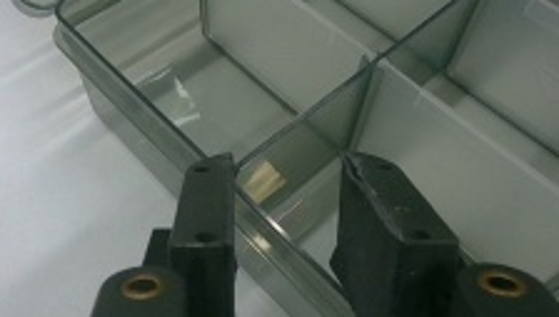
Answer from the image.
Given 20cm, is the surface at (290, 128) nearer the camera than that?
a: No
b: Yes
b: Yes
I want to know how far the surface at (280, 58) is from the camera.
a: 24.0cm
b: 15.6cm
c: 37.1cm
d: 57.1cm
b: 15.6cm
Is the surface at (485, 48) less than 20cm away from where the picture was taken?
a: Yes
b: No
a: Yes
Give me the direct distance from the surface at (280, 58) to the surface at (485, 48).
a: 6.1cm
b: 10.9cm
a: 6.1cm
